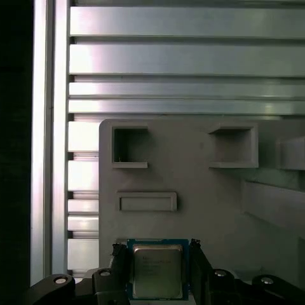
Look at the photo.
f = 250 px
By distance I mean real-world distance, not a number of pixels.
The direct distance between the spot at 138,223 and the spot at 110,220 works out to 2.8 cm.
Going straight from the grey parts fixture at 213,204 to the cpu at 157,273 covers 12.3 cm.
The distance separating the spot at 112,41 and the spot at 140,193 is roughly 15.9 cm.
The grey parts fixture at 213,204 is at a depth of 25.2 cm.
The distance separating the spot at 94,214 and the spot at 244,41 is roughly 23.8 cm.
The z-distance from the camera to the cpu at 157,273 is 14.5 cm.
